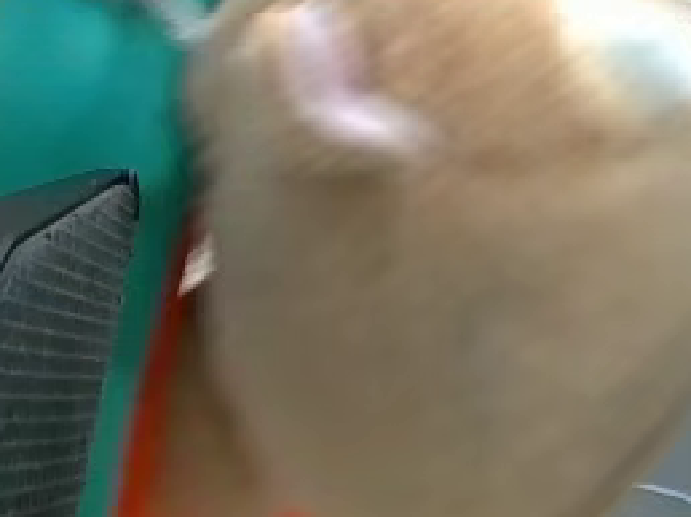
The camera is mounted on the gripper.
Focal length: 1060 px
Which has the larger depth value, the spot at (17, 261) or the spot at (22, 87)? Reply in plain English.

Of the spot at (17, 261) and the spot at (22, 87), the camera is farther from the spot at (22, 87).

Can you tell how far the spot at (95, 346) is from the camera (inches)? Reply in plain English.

The depth of the spot at (95, 346) is 3.7 in.

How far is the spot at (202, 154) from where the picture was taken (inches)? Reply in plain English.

Relative to the camera, the spot at (202, 154) sits at a depth of 4.2 in.

